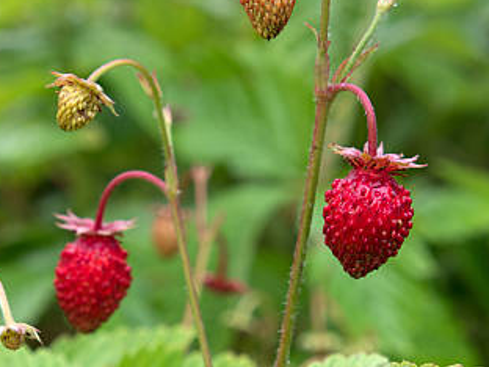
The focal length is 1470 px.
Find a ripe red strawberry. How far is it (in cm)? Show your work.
Position in the image: (367, 210)
Opposite edges: (354, 276), (380, 146)
Apparent span = √((380 − 354)² + (276 − 146)²) = 133 px
Real span ≈ 1.6 cm
Depth = focal length × real span / apparent span = 1470 × 1.6 / 133 = 17.7 cm
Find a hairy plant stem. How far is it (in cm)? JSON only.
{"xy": [309, 187], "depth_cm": 17.8}
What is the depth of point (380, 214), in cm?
17.7
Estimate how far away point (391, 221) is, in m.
0.178
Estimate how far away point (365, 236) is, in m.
0.178
